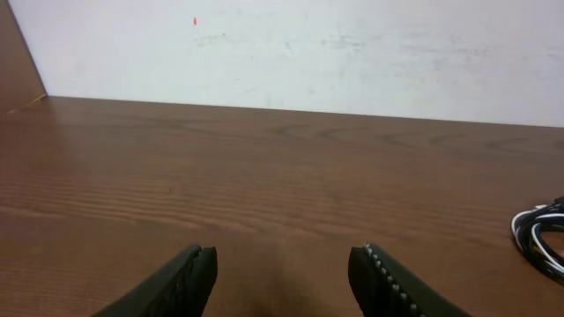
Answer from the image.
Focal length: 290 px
Operator: Point (250, 196) and point (346, 88): which is further from the camera?
Robot: Point (346, 88)
Operator: Report the depth value at point (473, 229).
Robot: 34.0cm
Operator: how far is point (473, 229) from point (190, 177) in real life
Robot: 36.9cm
Operator: What's the z-distance of point (362, 300) from the camera?
Robot: 8.2cm
Operator: Less than 30cm between the lens and point (545, 20)? True or false?
Robot: False
Operator: Out of point (406, 114) and point (190, 177), which is closer in?
Robot: Point (190, 177)
